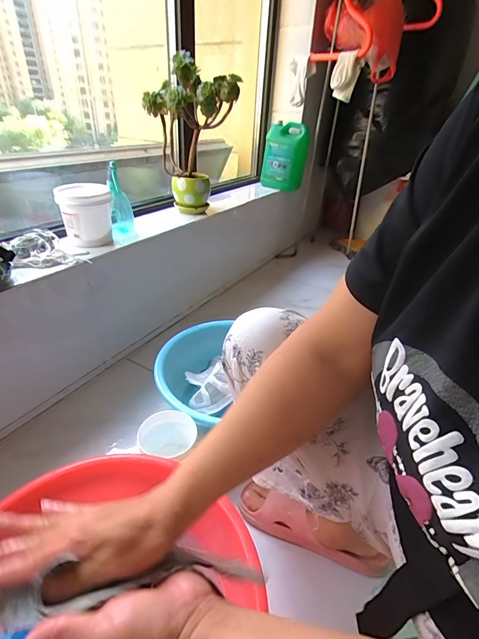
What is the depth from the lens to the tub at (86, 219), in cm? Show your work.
Edge pixels: (82, 183), (82, 247)
True size parallel to the image plane ~ 16.1 cm
Size in the image = 247 - 183 = 64 px
Focal length ~ 340 px
Depth = focal length * true size / size in the image = 340 * 16.1 / 64 = 85.5 cm
